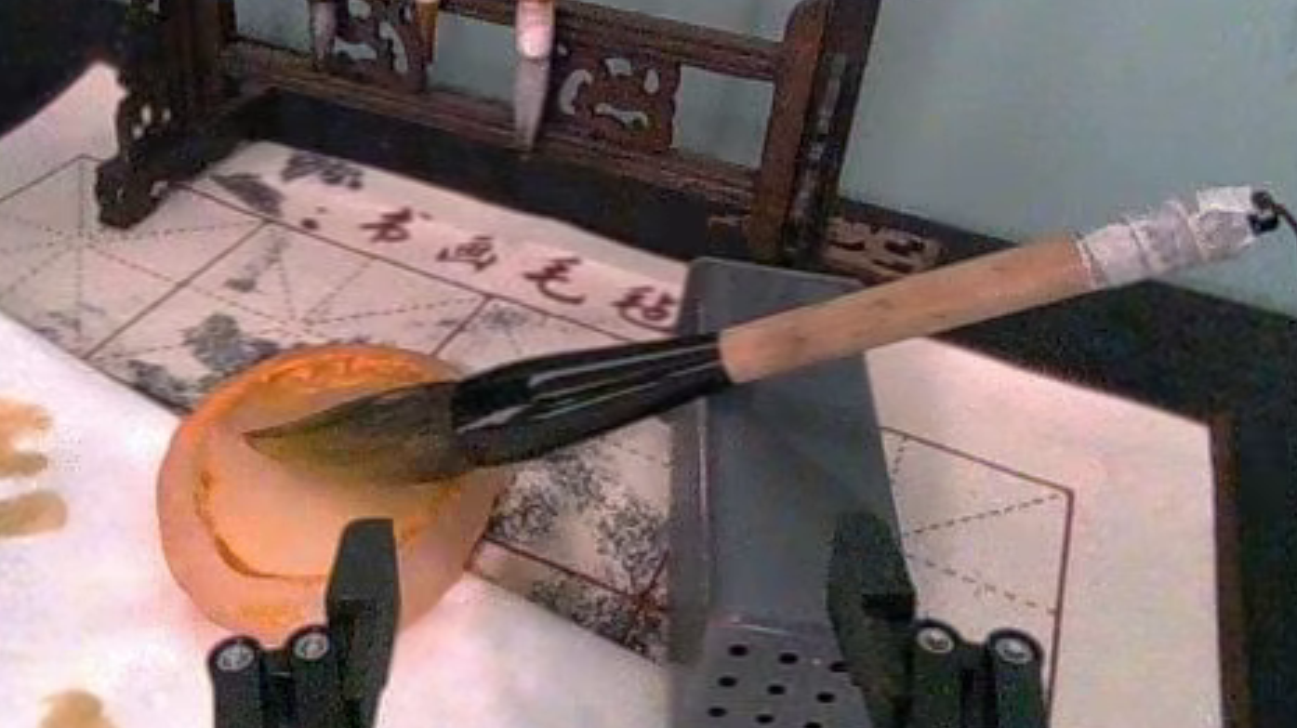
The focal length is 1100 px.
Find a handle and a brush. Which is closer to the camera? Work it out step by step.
Handle: at (1158, 244), depth ≈ 21.9 cm
Brush: at (525, 411), depth ≈ 26.8 cm
Depths: 21.9 < 26.8
Closer to the camera: handle
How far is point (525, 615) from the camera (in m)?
0.283
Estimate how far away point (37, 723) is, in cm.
25.5
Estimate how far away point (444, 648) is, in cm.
27.5
